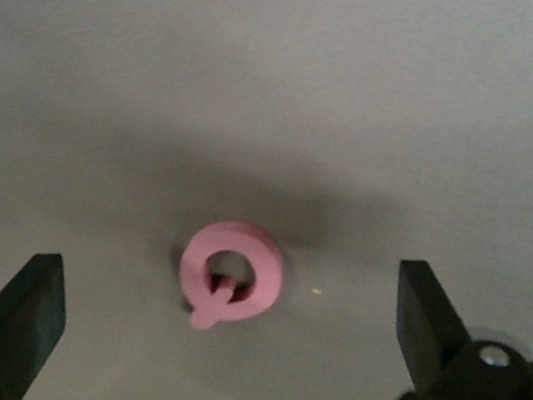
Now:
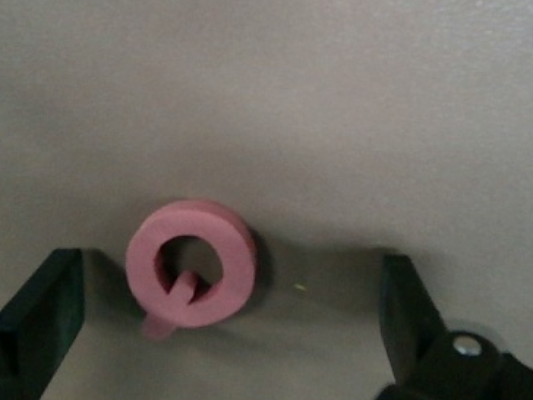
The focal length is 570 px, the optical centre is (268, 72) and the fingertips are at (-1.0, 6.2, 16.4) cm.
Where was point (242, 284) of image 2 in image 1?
[271, 287]
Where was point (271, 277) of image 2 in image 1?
[295, 281]
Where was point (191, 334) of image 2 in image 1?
[230, 325]
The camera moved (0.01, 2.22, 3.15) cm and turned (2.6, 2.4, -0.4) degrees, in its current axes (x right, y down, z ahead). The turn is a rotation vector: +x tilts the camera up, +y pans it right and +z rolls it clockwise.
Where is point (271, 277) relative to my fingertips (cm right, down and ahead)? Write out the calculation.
In image 1: (295, 281)
Lens distortion: small
With the camera's turn undone = (295, 281) rotated by (-2.6, -2.4, 0.4) degrees = (270, 311)
Disparity in y = 311 − 277 = 34 px
Pixels from centre = 311 − 72 = 239 px
Depth = (focal length × move down − pixels from centre × move ahead) / disparity = (570 × 2.22 − 239 × 3.15) / 34 = (1265.4 − 752.85) / 34 = 512.55 / 34 = 15.1 cm
Right of the camera = (x − centre x) × depth / focal length = (271 − 268) × 15.1 / 570 = 0.1 cm
Down from the camera = (y − centre y) × depth / focal length = (277 − 72) × 15.1 / 570 = 5.4 cm
Offset = (right, down, depth) − fingertips = (0.1, 5.4, 15.1) − (-1.0, 6.2, 16.4) = (1.1, -0.8, -1.3) cm
Would closing now pinch that exact spot? yes
